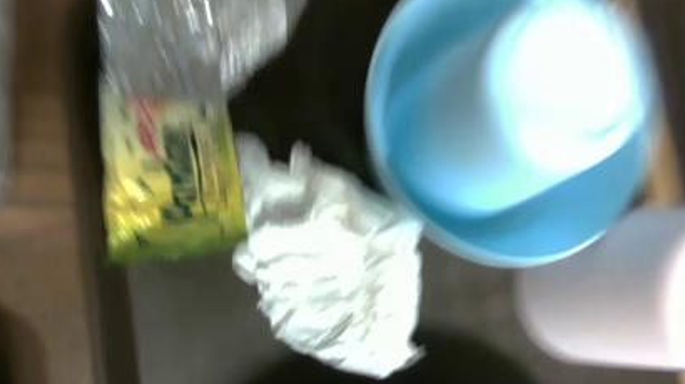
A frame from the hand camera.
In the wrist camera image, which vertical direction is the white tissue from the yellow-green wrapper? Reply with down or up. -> down
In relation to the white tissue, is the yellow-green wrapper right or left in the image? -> left
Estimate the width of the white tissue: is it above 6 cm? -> Yes.
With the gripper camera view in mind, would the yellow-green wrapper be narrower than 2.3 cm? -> No.
